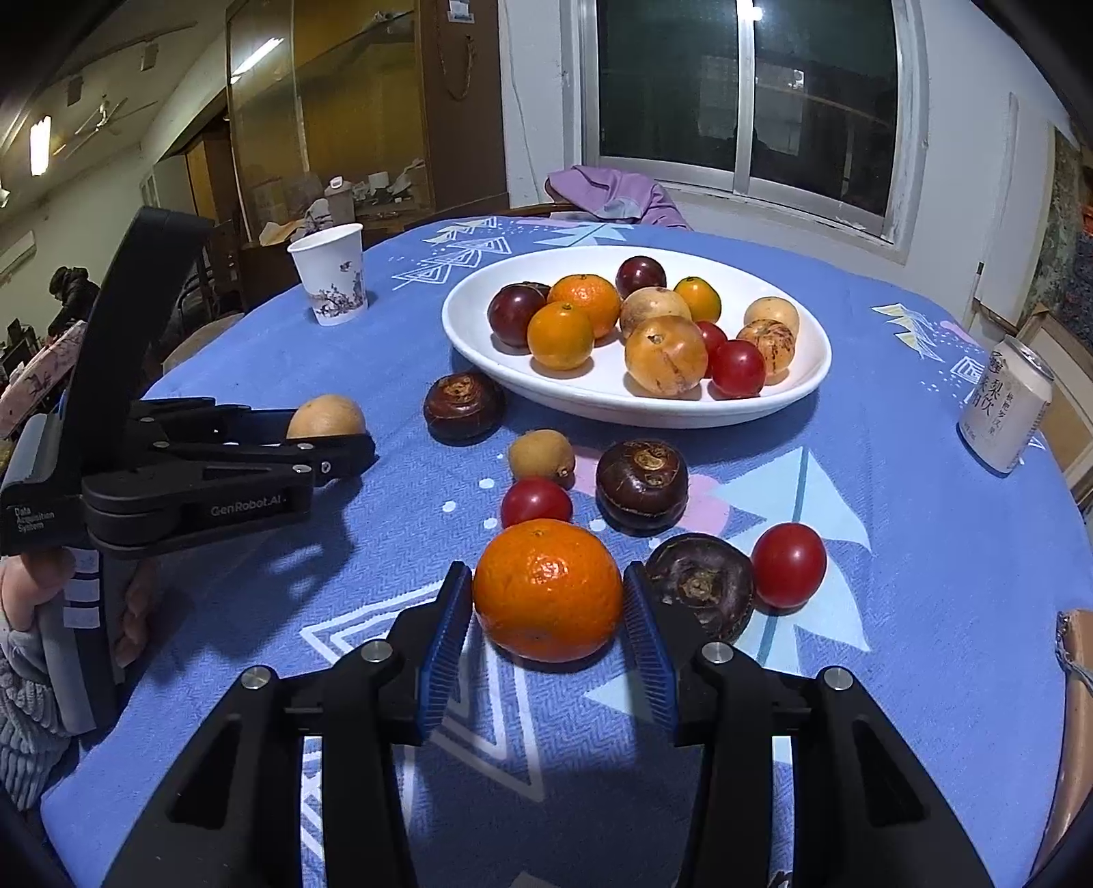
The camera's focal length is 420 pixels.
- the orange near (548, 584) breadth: 4.3 cm
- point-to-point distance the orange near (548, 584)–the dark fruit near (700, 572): 5.4 cm
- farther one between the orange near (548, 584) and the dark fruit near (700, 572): the dark fruit
